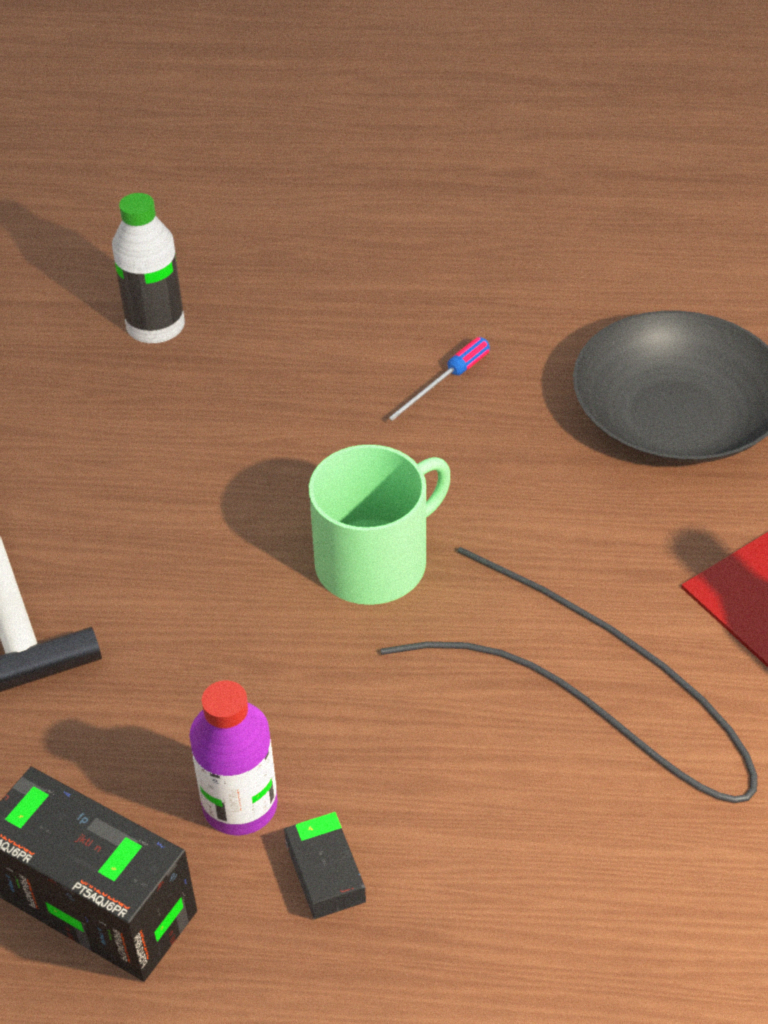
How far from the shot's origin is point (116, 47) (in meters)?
1.89

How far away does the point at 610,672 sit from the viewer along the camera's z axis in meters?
1.30

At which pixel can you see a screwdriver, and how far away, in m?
[454,367], 1.509 m

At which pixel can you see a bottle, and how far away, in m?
[147, 272], 1.496 m

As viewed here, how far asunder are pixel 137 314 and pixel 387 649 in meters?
0.43

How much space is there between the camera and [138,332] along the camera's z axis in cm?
155.1

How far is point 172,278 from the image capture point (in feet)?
4.98

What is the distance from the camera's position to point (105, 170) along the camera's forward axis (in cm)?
173.4

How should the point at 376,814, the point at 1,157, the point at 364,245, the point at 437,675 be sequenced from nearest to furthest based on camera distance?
the point at 376,814 → the point at 437,675 → the point at 364,245 → the point at 1,157

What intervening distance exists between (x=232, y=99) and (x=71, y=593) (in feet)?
2.25

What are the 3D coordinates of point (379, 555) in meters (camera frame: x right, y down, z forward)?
(-0.003, 0.033, 1.303)

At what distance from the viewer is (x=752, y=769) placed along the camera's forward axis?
122.9cm

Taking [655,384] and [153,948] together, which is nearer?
[153,948]

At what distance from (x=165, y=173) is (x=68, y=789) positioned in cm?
79.4

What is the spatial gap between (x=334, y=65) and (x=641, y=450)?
2.250ft

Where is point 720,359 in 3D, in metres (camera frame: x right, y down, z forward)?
(0.298, -0.135, 1.504)

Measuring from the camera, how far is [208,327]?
61.81 inches

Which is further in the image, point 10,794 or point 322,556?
point 322,556

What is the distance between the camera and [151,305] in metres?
1.52
